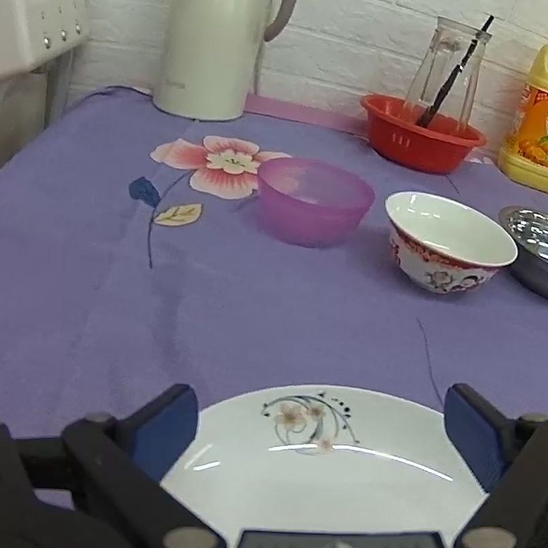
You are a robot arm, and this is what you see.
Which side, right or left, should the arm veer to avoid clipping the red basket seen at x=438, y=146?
left
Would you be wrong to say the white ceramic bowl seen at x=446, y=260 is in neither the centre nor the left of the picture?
no
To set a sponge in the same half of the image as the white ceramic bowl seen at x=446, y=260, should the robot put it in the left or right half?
right
